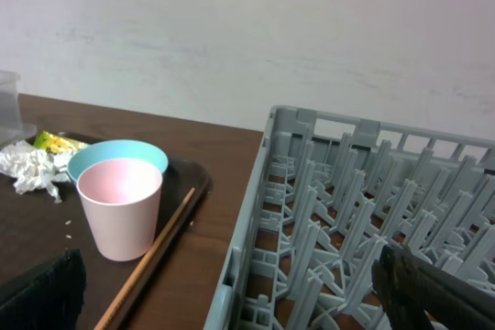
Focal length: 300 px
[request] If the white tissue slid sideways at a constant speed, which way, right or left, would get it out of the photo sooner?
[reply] Left
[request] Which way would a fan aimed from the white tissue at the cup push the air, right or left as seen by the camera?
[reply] Right
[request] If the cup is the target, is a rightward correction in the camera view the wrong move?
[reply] Yes
